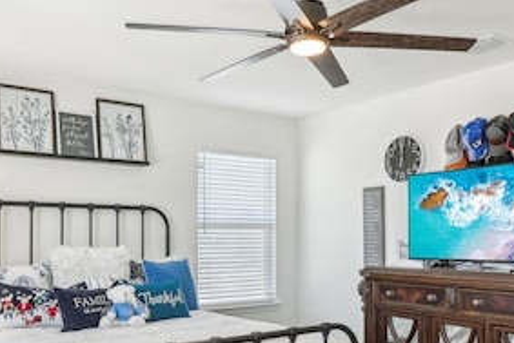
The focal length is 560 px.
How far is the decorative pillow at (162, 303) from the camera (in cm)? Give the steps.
Edge pixels: (137, 299), (184, 294)
Actual size ~ 31.2 cm
Apparent size = sqrt((184 - 137)**2 + (299 - 294)**2) = 47 px
Depth = focal length * actual size / apparent size = 560 * 31.2 / 47 = 371.7 cm
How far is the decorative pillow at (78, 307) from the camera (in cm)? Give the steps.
Edge pixels: (57, 304), (108, 304)
Actual size ~ 31.2 cm
Apparent size = 108 - 57 = 51 px
Depth = focal length * actual size / apparent size = 560 * 31.2 / 51 = 342.6 cm
